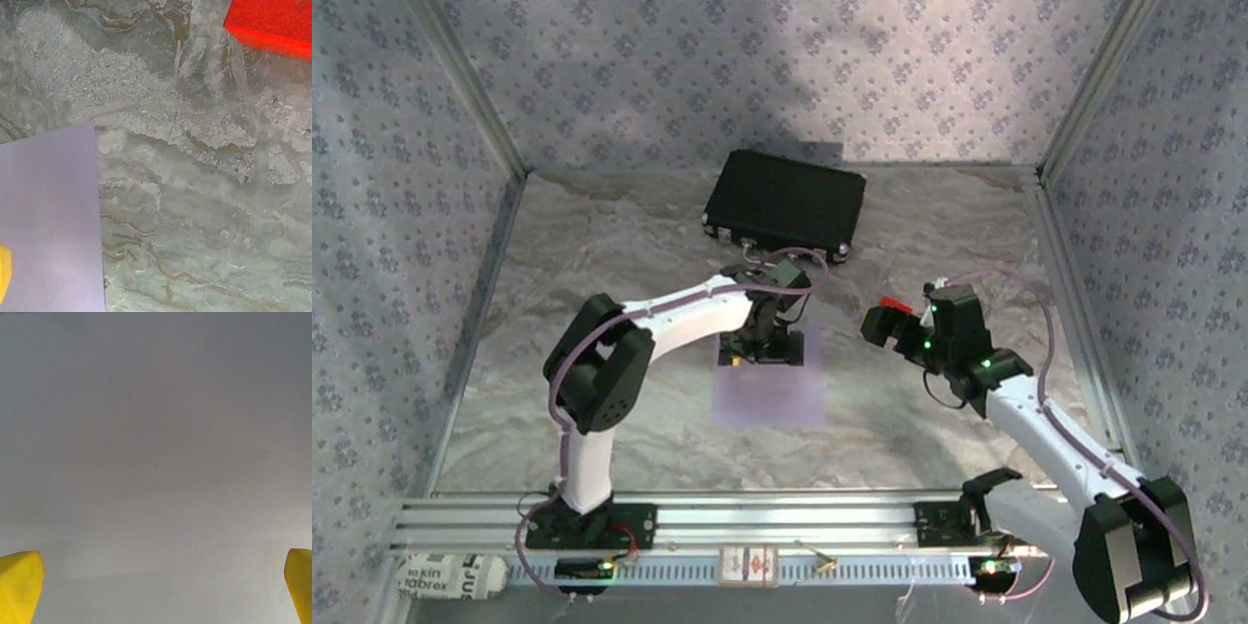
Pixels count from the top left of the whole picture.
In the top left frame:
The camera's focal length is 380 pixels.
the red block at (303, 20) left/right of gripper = right
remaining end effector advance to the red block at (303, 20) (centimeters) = 9.5
